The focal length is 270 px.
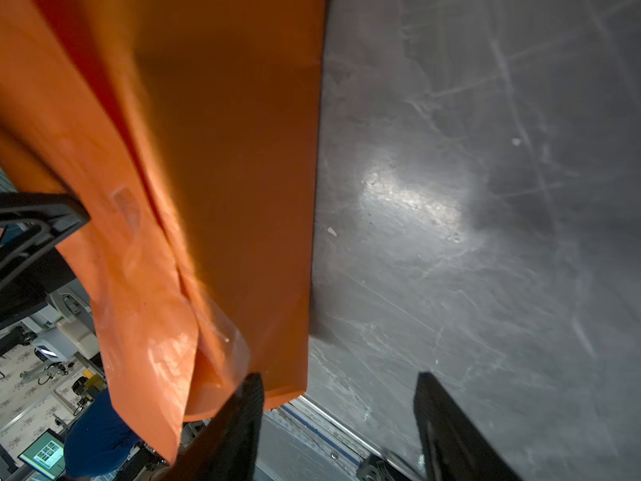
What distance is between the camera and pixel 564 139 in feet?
0.256

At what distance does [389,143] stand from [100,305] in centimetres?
17.4

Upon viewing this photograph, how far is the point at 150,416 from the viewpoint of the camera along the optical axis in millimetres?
151

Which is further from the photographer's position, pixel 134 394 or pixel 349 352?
pixel 349 352

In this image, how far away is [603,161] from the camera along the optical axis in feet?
0.249

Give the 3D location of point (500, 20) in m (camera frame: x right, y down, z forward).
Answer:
(0.052, -0.059, 0.072)

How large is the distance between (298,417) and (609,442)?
313mm

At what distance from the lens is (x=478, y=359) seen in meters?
0.146

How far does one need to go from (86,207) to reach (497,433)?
0.259m

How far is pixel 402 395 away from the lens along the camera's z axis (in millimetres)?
206

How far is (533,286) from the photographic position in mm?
108

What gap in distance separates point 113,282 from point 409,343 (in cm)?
16.4

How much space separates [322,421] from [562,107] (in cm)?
35.5

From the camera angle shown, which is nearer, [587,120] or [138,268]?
[587,120]

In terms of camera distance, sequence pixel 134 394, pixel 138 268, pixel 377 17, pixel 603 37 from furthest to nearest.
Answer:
1. pixel 134 394
2. pixel 138 268
3. pixel 377 17
4. pixel 603 37

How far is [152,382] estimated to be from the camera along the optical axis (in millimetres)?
135

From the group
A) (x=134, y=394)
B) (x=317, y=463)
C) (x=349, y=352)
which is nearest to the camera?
(x=134, y=394)

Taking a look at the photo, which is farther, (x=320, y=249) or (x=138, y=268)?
(x=320, y=249)

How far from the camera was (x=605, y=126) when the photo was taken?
0.072 metres

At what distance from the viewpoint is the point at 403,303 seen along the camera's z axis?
0.154 meters

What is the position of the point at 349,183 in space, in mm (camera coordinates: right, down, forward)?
(15, -26, 129)

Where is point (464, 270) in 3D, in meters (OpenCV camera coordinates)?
(0.067, 0.013, 0.121)

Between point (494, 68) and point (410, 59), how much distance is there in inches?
1.04
